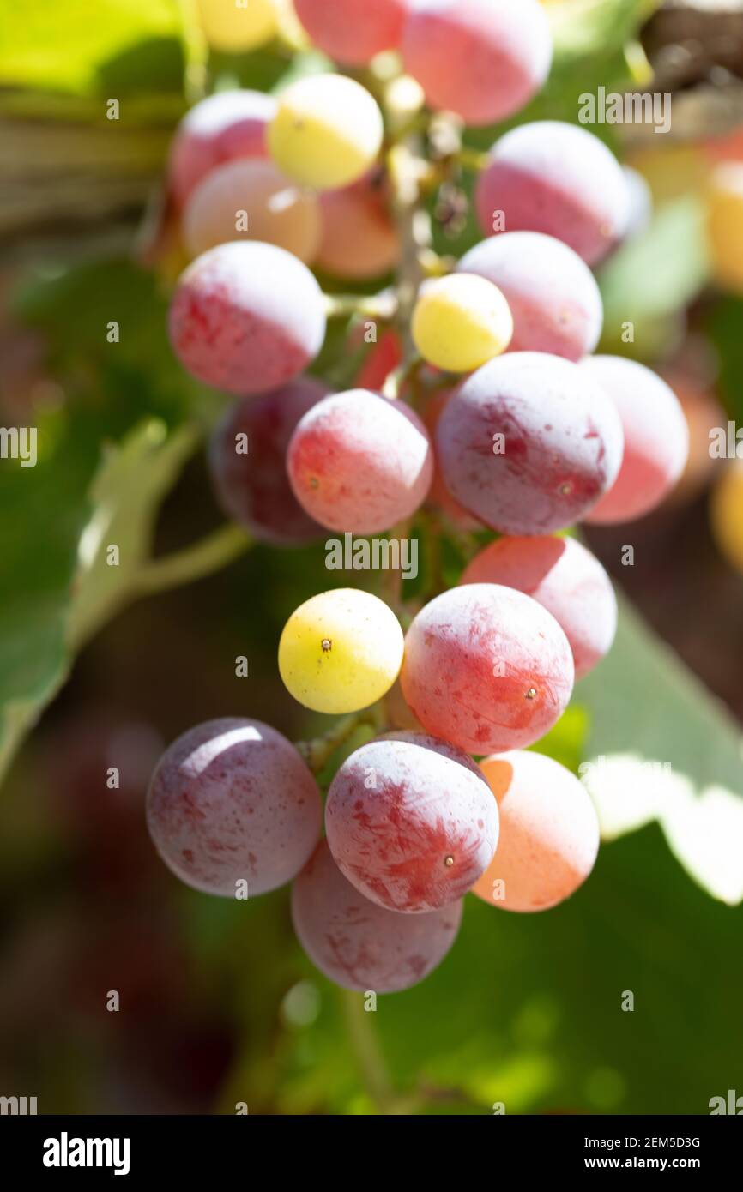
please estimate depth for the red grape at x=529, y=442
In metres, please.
0.178 m.
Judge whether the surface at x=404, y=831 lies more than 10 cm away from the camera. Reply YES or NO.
YES.
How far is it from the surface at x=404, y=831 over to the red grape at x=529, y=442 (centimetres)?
4.2 cm.
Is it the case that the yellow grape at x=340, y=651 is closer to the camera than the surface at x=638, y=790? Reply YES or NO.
YES.
